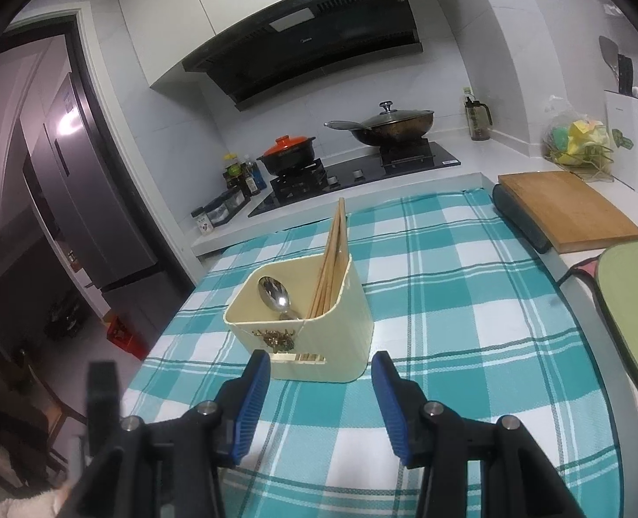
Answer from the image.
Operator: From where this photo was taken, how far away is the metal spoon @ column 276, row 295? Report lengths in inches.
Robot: 15.8 in
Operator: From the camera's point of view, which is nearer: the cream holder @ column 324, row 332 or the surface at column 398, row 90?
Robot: The cream holder @ column 324, row 332
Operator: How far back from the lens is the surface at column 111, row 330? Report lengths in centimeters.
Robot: 143.6 cm
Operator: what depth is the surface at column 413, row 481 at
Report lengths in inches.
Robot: 7.3 in
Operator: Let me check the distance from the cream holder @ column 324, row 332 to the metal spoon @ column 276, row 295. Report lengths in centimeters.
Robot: 14.7 cm
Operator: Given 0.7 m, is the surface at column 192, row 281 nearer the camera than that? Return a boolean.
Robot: False
